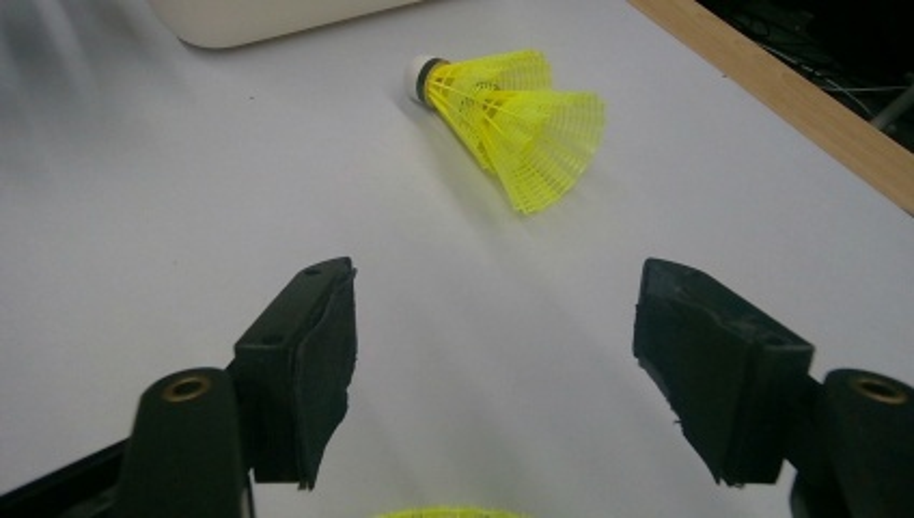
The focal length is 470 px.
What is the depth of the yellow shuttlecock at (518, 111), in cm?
25.1
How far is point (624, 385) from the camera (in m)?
0.205
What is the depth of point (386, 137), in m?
0.264
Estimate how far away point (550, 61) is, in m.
0.317
